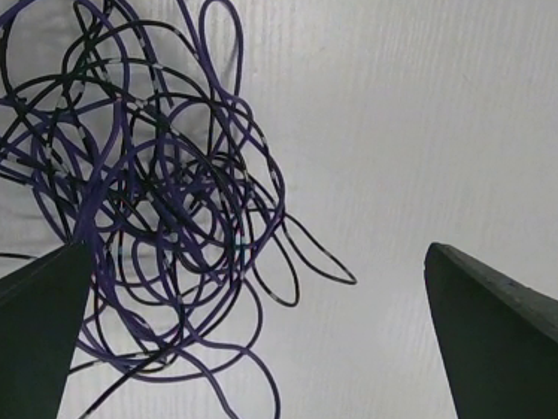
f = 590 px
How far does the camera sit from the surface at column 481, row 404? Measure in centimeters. 11.5 cm
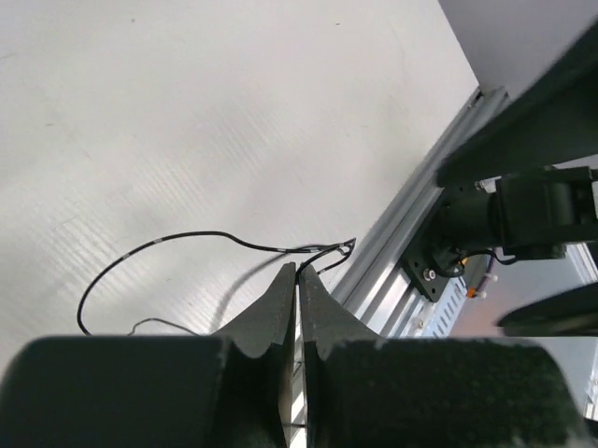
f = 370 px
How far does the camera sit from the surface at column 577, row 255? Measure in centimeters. 69.1 cm
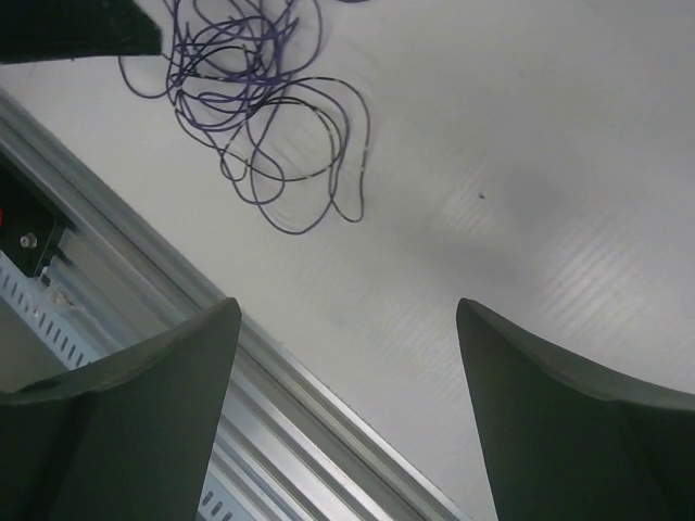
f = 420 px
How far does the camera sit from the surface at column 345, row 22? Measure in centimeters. 26.2 cm
